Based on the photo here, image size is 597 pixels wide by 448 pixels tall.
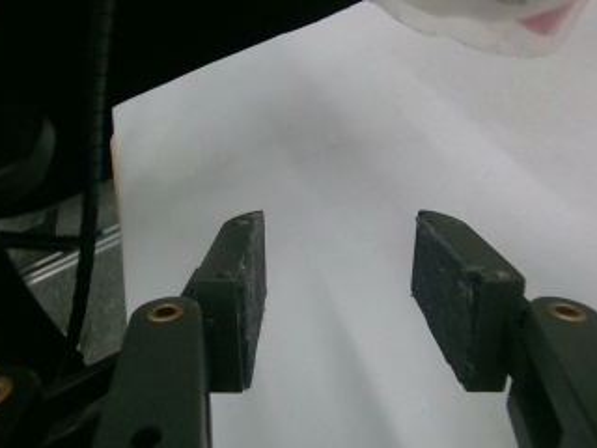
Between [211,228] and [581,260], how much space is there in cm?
20.6

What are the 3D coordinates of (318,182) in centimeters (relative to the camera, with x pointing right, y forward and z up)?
(1.3, 26.4, 2.7)

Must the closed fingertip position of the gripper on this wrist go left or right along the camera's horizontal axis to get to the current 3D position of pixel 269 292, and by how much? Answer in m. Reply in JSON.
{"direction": "left", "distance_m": 0.027}

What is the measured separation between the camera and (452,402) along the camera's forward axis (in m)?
0.165

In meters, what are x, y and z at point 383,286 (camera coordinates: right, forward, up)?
(0.043, 0.206, -0.032)

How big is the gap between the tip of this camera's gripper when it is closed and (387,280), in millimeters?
104

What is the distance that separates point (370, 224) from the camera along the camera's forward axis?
0.760 feet

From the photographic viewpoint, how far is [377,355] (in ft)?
0.610

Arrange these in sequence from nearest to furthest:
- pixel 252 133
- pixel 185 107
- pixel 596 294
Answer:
pixel 596 294 → pixel 252 133 → pixel 185 107

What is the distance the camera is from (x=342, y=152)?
0.275 metres

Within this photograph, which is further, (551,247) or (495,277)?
(551,247)

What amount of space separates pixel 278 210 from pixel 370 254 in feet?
0.227

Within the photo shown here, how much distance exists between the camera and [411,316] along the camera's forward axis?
0.632ft

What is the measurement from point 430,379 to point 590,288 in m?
0.083

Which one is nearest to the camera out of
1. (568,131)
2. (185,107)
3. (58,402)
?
(58,402)

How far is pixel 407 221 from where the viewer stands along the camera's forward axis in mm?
226

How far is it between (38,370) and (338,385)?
31.1cm

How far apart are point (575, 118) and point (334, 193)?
152 mm

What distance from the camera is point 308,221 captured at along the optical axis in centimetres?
24.6

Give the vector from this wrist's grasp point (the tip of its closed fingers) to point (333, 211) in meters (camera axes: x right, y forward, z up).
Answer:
(0.009, 0.133, 0.014)

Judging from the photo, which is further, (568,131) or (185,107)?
(185,107)

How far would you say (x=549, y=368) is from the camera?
2.29 inches

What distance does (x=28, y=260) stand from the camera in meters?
1.336

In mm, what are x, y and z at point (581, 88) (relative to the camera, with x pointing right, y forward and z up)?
(180, 252, 86)

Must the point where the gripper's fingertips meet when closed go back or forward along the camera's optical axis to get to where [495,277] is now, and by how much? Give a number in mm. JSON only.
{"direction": "back", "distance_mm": 41}

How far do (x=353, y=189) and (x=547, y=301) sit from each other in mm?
185

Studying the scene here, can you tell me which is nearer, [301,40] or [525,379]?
[525,379]
